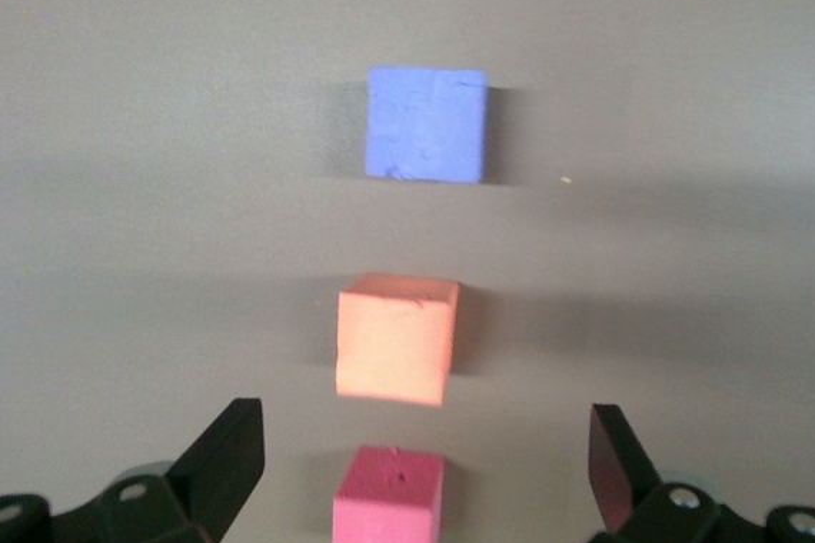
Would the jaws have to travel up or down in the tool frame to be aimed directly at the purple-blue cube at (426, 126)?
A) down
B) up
B

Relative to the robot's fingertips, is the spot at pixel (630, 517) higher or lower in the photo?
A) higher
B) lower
B

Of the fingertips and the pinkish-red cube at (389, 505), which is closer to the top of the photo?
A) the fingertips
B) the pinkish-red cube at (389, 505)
A

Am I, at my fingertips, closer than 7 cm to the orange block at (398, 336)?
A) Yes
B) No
B

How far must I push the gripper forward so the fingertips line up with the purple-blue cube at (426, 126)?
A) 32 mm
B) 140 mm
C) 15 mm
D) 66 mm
B

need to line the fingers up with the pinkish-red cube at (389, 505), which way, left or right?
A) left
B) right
A

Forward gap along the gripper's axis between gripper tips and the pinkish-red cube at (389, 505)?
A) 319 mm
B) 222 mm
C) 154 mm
C

